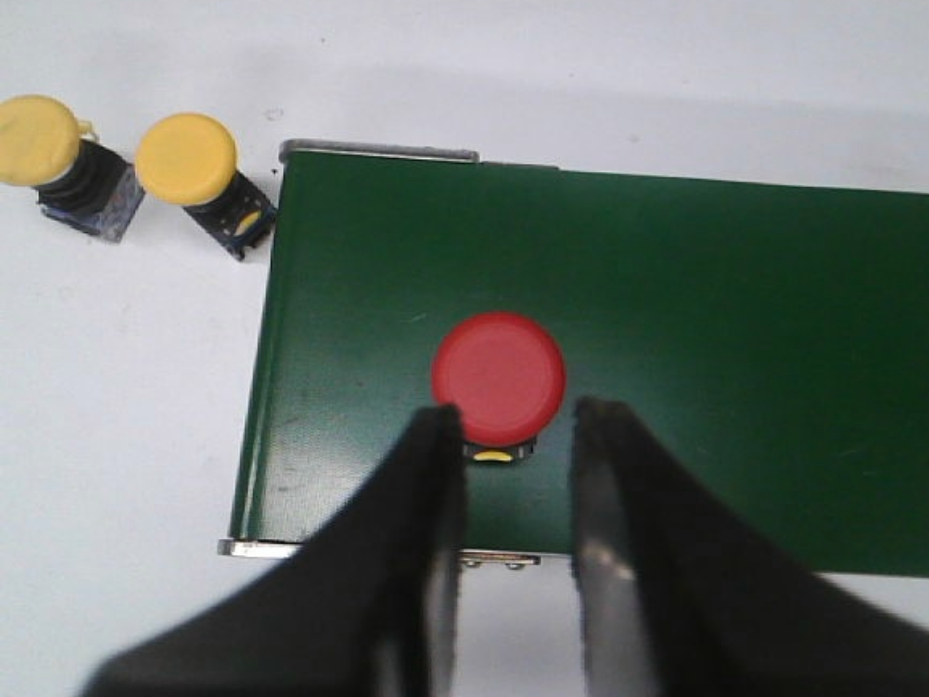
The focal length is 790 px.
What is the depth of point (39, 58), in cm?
39.6
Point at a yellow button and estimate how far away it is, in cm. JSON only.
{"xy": [187, 150], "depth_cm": 30.6}
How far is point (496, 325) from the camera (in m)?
0.257
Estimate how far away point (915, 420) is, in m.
0.296
